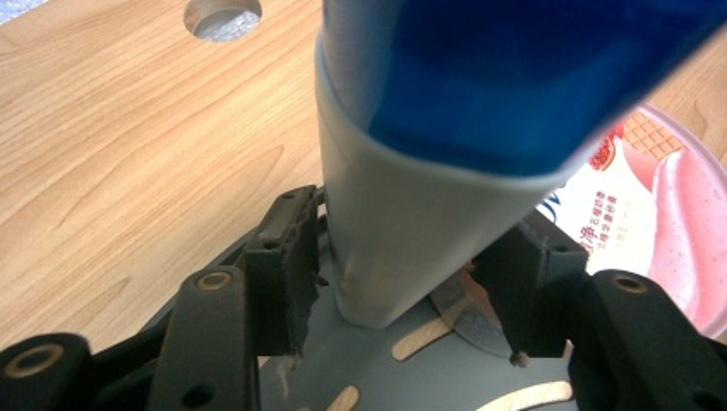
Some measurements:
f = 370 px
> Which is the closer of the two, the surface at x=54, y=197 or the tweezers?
can't see any tweezers
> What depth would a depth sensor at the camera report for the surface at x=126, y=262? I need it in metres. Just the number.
0.176
